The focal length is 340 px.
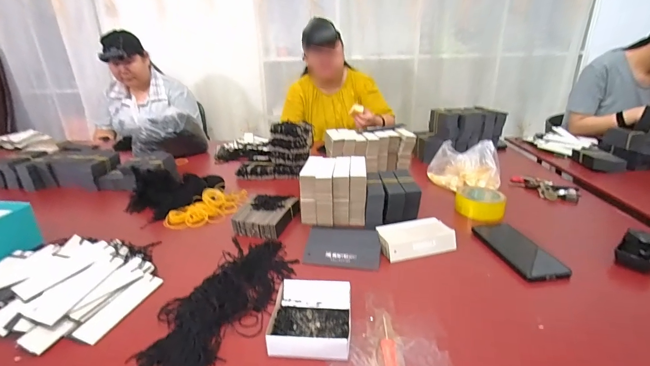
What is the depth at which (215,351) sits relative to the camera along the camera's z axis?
1.307 feet

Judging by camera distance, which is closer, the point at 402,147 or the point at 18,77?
the point at 402,147

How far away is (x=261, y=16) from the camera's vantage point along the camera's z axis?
1801mm

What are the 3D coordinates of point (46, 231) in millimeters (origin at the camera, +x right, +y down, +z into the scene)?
(-748, 129, 902)

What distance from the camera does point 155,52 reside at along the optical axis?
1838 mm

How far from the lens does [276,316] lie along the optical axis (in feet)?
1.458

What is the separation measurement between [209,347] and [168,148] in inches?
34.25

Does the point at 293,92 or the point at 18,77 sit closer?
the point at 293,92

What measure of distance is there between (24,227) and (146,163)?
1.054ft

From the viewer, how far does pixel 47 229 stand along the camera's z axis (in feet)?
2.966

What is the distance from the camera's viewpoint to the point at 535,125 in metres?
1.831

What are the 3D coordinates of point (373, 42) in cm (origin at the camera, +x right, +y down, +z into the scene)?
(26.6, -77.0, 183.6)

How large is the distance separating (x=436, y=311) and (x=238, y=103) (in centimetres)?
177.1

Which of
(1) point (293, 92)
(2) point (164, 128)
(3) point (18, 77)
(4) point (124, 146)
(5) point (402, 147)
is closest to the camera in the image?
(5) point (402, 147)

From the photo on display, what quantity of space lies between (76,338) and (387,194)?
0.522 metres

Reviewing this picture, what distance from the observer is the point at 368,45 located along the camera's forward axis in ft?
6.042

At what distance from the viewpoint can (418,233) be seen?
1.936 feet

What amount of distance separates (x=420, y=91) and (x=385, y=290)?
162.2cm

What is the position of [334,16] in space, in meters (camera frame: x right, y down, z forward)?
(0.048, -0.865, 1.743)

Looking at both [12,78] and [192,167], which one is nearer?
[192,167]

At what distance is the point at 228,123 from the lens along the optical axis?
201.0 centimetres

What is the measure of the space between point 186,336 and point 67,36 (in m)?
2.110

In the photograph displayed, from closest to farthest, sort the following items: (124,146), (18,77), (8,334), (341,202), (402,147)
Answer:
1. (8,334)
2. (341,202)
3. (402,147)
4. (124,146)
5. (18,77)
